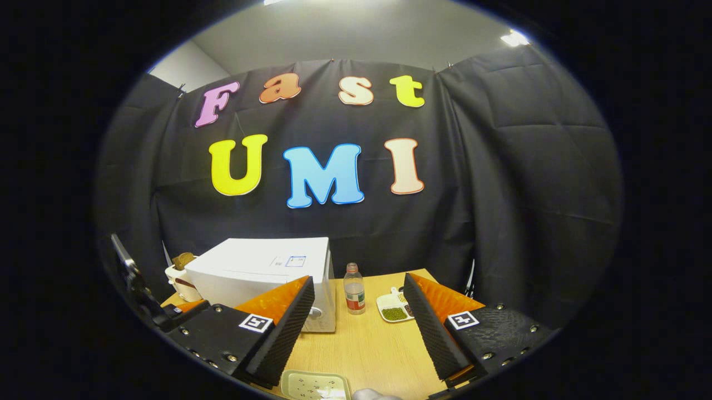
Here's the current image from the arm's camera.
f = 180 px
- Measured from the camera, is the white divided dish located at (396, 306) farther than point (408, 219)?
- no
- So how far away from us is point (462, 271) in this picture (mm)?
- 713 millimetres
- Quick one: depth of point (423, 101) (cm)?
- 78.9 centimetres
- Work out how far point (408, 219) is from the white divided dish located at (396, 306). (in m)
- 0.440 metres
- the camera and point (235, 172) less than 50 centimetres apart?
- no
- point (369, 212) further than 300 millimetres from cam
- yes
